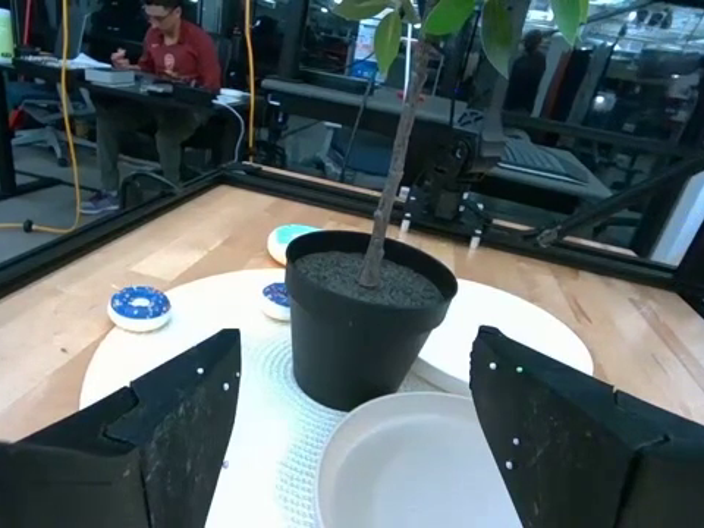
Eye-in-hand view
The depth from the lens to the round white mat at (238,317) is 419mm.
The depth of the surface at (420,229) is 753mm.
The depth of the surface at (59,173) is 2894mm.
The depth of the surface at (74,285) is 417mm.
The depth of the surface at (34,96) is 3014mm.
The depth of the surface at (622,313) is 621mm.
